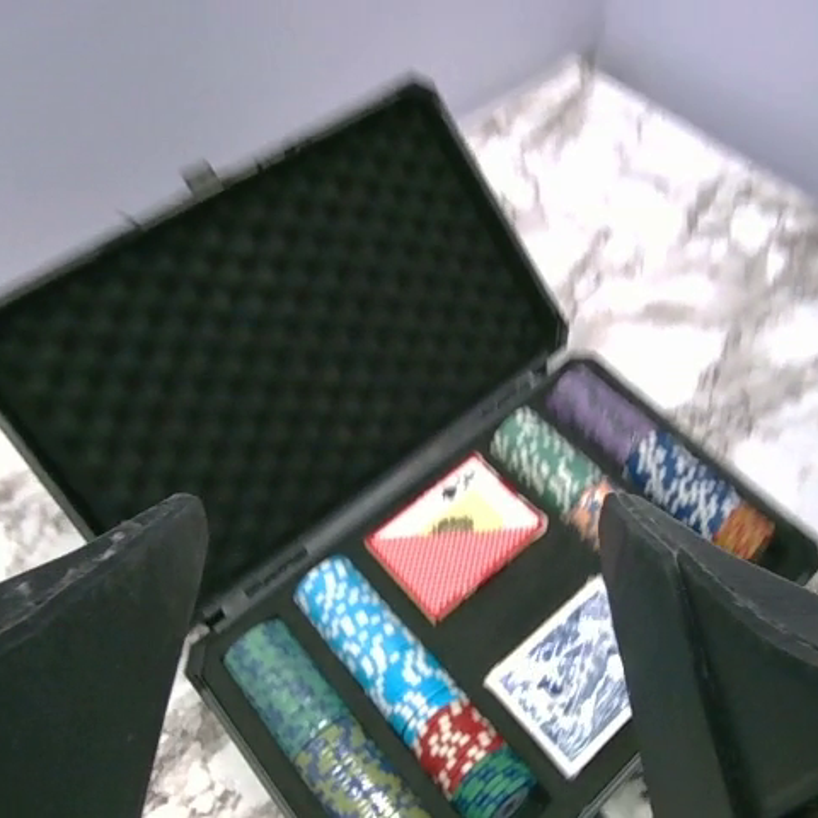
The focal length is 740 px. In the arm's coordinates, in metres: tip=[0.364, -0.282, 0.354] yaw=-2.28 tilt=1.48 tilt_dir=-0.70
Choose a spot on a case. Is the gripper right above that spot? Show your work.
Case: pixel (292, 345)
Going straight down, the gripper lands at: (424, 766)
Offset right in the picture: about -0.084 m
Offset up in the picture: about 0.235 m
Picture right, in the arm's axes = (cos(yaw), sin(yaw)) = (cos(-2.28), sin(-2.28)) = (-0.651, -0.759)
Picture up, in the arm's axes = (-sin(yaw), cos(yaw)) = (0.759, -0.651)
Move = offset right * picture right + offset up * picture up = -0.084 * (-0.651, -0.759) + 0.235 * (0.759, -0.651) = (0.233, -0.089) m
New position = tip + move = (0.364, -0.282) + (0.233, -0.089) = (0.597, -0.371) m
Distance to move = sqrt(0.233^2 + (-0.089)^2) = 0.249 m
Lined up (within 0.02 m)? 0.249 >= 0.02, so no
